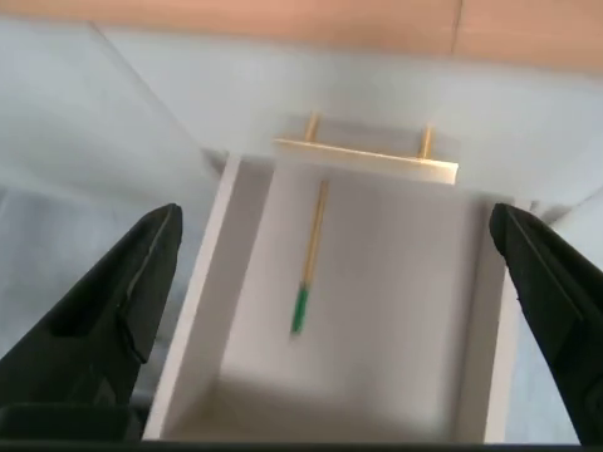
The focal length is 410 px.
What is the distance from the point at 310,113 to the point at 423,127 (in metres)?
0.083

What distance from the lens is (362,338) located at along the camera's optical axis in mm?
562

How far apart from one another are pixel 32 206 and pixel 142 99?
95.7 centimetres

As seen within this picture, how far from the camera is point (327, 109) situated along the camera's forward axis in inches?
11.56

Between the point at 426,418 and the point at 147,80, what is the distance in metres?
0.503

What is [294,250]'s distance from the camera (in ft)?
2.011

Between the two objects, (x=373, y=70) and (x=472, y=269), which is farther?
(x=472, y=269)

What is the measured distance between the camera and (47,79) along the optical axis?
1.137 ft

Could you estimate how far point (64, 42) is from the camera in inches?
11.11

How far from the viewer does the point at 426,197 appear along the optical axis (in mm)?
582

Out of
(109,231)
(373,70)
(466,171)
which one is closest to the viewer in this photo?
(373,70)

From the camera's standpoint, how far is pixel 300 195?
62.6cm

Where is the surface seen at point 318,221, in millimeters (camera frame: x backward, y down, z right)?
(-612, -7, 26)

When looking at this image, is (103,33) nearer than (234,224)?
Yes

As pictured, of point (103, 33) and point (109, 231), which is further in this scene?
point (109, 231)

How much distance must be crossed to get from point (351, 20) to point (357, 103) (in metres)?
0.087

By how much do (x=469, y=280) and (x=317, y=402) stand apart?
0.265 metres

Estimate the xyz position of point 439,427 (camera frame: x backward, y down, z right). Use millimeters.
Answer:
(-519, 258, 176)

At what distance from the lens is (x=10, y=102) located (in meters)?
0.416

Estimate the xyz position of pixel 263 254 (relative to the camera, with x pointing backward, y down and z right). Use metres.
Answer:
(-0.619, 0.042, -0.057)

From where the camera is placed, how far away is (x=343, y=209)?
60.9 centimetres

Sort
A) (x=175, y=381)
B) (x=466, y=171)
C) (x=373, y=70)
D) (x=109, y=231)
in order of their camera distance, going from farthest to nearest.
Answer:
(x=109, y=231) → (x=175, y=381) → (x=466, y=171) → (x=373, y=70)

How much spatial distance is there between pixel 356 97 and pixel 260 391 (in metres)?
0.447
